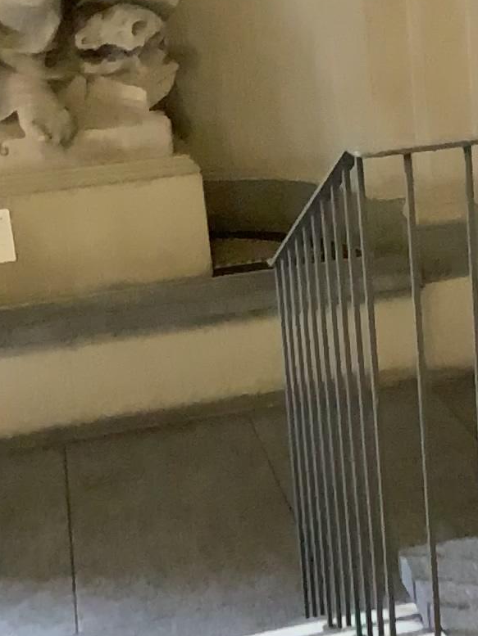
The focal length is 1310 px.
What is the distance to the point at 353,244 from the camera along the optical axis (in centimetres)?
241

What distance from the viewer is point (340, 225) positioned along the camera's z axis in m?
2.50

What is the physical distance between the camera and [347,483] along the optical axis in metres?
2.55

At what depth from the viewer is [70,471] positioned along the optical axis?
15.7 ft

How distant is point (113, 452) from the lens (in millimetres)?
4886

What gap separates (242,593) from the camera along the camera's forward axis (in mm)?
3776

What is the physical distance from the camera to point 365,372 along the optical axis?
2.42m
